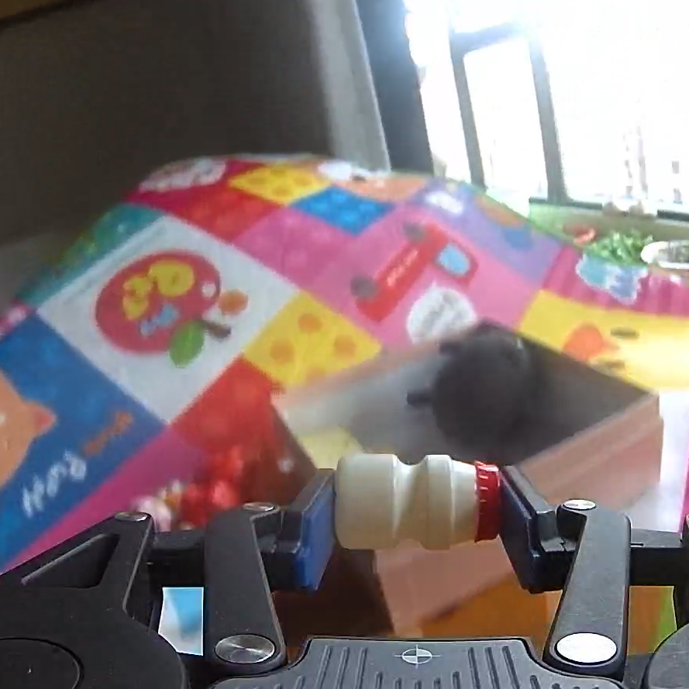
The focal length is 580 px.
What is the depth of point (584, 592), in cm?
7.5
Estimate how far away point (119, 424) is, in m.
0.44
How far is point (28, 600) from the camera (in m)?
0.06
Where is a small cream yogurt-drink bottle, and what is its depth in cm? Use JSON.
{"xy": [405, 501], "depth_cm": 12.7}
